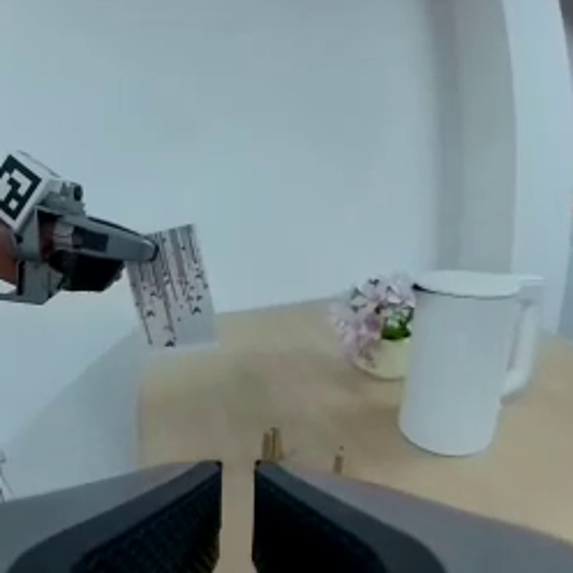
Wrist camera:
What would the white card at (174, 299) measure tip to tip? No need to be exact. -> 12 centimeters
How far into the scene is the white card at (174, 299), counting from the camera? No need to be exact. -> 37 centimeters
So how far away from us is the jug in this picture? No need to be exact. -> 36 centimeters
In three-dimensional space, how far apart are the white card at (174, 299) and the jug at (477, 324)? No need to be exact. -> 35 centimeters
